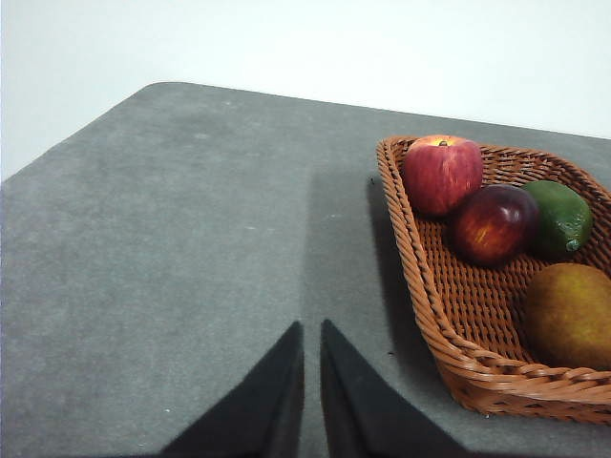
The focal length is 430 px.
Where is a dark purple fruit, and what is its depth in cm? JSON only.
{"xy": [495, 223], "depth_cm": 31.7}
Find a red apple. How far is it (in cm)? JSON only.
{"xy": [442, 174], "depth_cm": 36.1}
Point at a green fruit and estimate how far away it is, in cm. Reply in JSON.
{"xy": [561, 216], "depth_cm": 33.7}
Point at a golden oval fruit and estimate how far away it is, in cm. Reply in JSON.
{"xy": [570, 315], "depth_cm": 24.6}
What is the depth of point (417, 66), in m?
0.67
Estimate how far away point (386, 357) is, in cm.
26.7
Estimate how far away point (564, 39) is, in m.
0.64
